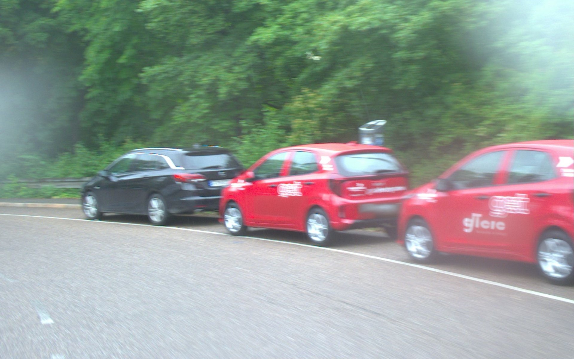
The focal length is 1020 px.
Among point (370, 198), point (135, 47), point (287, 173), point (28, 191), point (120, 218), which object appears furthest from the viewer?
point (135, 47)

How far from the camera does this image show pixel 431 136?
20.8 meters

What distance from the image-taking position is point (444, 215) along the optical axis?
40.1 feet

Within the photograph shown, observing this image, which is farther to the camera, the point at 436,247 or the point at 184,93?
the point at 184,93

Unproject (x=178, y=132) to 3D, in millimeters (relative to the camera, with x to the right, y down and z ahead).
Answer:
(-3139, -1244, 30039)

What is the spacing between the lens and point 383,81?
66.3 feet

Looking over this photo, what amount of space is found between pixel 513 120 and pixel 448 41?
4.92m

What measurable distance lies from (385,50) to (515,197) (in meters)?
9.85

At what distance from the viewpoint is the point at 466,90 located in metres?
19.0

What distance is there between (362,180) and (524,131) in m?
3.90

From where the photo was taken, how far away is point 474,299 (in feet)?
32.8

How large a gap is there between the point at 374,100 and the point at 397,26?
3040 millimetres

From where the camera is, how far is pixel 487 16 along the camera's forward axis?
1823 cm

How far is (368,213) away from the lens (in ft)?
48.5

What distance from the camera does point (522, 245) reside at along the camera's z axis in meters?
11.0

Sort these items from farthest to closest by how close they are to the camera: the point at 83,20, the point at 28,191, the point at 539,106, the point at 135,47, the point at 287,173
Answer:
the point at 135,47 > the point at 28,191 > the point at 83,20 > the point at 539,106 > the point at 287,173

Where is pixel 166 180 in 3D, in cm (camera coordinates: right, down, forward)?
(-224, 9, 1931)

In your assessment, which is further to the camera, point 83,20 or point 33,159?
point 33,159

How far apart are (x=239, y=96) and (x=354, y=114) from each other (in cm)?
321

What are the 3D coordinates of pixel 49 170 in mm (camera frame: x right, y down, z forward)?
(-6982, -154, 30381)

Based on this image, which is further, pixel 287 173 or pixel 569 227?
pixel 287 173

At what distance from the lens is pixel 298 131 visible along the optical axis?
992 inches

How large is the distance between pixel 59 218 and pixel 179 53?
342 inches
